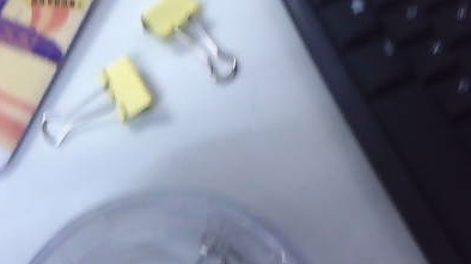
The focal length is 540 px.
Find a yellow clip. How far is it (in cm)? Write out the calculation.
Location: (175, 16)
Opposite edges: (159, 3), (234, 77)
Span in pixels = √((234 − 159)² + (77 − 3)²) = 105 px
Actual span ≈ 5.0 cm
Depth = focal length × actual span ÷ span in pixels = 540 × 5.0 ÷ 105 = 25.7 cm
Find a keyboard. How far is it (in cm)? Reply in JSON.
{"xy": [420, 6], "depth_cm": 24.6}
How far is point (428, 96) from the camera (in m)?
0.23
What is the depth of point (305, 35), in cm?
25.4
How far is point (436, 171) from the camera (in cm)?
22.0
